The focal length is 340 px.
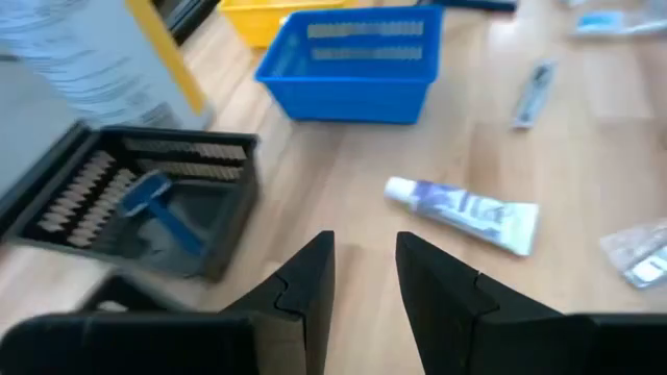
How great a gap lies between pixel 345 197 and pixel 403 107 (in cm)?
9.2

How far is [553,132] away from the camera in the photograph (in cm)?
27.6

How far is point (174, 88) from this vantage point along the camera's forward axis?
11.82 inches

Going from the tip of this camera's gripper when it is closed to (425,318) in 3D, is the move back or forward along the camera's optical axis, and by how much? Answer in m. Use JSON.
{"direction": "back", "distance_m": 0.029}

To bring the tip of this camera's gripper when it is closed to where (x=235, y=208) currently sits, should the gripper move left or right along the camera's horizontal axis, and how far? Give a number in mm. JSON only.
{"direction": "left", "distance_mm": 80}

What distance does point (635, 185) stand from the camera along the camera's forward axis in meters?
0.238

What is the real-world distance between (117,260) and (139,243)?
0.066m

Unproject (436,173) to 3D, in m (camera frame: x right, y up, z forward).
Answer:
(0.080, 0.014, 0.271)

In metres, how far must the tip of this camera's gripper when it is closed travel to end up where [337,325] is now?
0.126

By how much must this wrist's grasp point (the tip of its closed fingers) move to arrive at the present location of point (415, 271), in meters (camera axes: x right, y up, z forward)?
(0.010, -0.001, -0.024)

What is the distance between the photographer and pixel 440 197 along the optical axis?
0.235 metres

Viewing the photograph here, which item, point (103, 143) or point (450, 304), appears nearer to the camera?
point (450, 304)

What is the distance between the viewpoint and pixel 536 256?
22.0 centimetres

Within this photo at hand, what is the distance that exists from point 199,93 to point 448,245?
274 mm

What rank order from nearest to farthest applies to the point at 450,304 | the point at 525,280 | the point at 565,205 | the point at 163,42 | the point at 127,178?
1. the point at 450,304
2. the point at 525,280
3. the point at 565,205
4. the point at 163,42
5. the point at 127,178

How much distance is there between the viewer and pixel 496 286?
0.223ft

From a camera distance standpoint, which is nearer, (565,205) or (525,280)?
(525,280)

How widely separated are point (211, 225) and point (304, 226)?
0.079 metres

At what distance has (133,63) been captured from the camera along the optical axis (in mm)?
263

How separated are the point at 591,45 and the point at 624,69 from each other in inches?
1.71

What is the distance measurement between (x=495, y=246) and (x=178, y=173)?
0.871ft

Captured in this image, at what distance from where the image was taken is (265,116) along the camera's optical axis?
347 millimetres

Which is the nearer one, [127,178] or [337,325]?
[337,325]

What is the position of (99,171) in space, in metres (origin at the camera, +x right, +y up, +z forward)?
(-0.201, 0.017, 0.284)

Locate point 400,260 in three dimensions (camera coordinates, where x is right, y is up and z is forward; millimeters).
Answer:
(19, -20, 98)

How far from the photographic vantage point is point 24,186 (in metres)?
0.316

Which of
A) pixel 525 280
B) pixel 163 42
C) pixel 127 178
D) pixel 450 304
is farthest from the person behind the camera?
pixel 127 178
